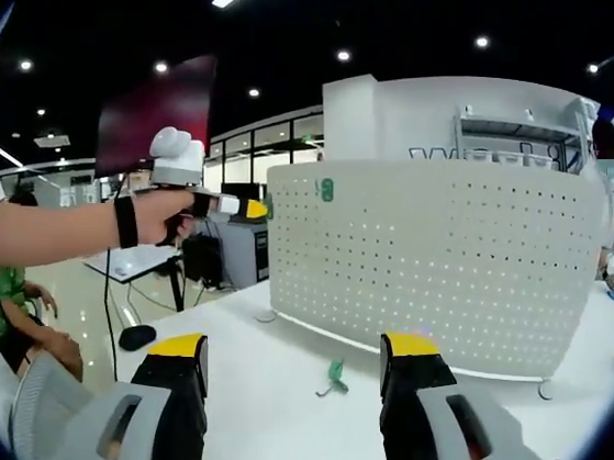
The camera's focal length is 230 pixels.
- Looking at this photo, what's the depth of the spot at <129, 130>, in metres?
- Depth: 0.584 m.
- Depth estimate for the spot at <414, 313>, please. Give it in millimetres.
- Approximately 363 mm.
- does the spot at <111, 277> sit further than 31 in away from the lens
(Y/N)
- N
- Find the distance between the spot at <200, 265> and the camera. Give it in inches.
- About 98.3 in from the camera.
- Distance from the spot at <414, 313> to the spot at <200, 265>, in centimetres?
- My estimate is 258.4 cm.
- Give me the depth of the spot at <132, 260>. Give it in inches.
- Looks like 23.9 in.
